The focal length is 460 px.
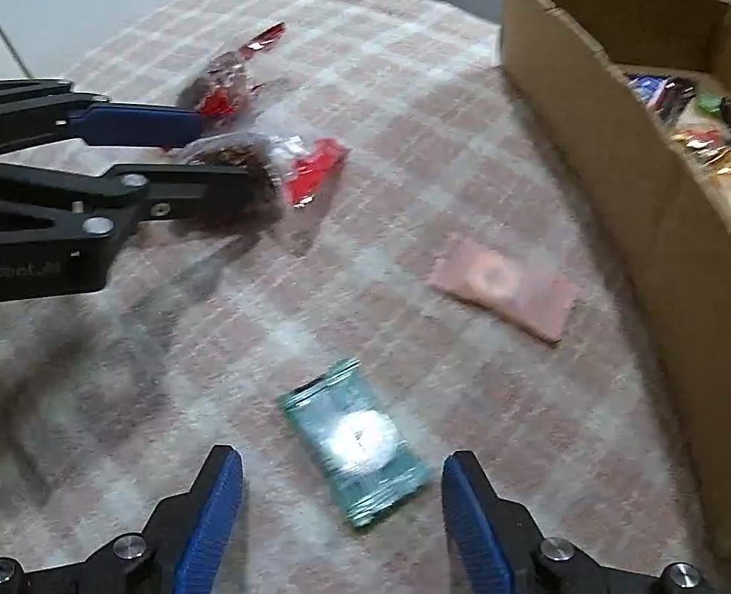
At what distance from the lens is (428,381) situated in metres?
0.139

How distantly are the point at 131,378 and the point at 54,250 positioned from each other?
67 mm

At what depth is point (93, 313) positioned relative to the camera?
0.162 meters

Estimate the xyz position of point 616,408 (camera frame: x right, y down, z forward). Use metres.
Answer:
(0.080, 0.033, 0.128)

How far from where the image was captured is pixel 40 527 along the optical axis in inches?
4.60

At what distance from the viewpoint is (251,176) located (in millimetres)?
156

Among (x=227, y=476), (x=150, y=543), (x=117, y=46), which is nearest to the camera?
(x=150, y=543)

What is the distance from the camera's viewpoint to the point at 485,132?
0.195 metres

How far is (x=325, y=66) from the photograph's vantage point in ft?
0.770

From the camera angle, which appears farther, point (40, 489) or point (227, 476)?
point (40, 489)

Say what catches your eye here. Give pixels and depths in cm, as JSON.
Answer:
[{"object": "green candy", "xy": [353, 441], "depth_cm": 12.5}, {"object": "box", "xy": [634, 182], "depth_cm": 12.7}]

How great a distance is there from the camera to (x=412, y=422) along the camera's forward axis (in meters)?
0.132

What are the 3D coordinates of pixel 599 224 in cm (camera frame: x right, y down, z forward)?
(9.2, -3.0, 16.4)

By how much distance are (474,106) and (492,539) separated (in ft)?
0.625

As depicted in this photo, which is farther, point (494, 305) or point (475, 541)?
point (494, 305)

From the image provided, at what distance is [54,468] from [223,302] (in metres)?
0.089

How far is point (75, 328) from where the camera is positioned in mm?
159

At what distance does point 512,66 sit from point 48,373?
0.829 feet
